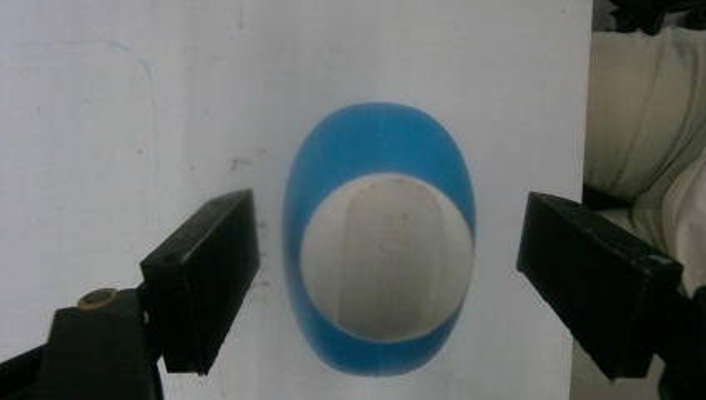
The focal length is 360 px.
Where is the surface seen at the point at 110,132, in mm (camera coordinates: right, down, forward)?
(-171, -48, 253)

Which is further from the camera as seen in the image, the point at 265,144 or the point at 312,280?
the point at 265,144

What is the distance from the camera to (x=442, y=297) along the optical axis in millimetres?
63

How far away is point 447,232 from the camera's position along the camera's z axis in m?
0.06

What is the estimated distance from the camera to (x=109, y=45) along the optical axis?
247 mm

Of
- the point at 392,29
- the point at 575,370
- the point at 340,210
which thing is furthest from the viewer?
the point at 575,370

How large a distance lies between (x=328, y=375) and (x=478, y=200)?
169 mm

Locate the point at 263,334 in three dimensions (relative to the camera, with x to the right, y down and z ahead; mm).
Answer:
(-66, 98, 265)

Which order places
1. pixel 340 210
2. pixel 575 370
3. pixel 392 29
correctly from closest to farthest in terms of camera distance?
pixel 340 210 → pixel 392 29 → pixel 575 370

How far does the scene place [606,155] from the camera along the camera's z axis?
390 millimetres

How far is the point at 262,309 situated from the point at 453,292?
224mm

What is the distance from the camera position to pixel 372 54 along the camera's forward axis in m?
0.24

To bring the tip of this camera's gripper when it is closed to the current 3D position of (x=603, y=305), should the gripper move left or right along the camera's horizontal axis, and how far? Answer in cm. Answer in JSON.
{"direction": "right", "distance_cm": 4.2}

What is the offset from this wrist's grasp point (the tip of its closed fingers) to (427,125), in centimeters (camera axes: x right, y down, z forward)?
(3.9, -5.7, 12.6)

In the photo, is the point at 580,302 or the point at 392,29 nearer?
the point at 580,302

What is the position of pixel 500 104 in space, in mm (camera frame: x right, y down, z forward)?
(101, -66, 247)

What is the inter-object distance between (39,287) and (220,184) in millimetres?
158

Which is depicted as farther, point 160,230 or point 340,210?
point 160,230

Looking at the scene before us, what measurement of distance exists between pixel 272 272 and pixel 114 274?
0.383 ft

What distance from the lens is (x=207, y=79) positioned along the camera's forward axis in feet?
0.81

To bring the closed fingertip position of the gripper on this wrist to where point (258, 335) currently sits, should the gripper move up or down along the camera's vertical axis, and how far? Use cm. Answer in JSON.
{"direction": "down", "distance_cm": 9.2}

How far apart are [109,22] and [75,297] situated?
0.650ft

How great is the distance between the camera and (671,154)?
14.43 inches

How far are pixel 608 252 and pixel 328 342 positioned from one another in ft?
0.22

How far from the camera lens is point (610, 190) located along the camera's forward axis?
1.393ft

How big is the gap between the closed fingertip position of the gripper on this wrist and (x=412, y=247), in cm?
5.5

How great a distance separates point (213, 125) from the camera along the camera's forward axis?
0.25 meters
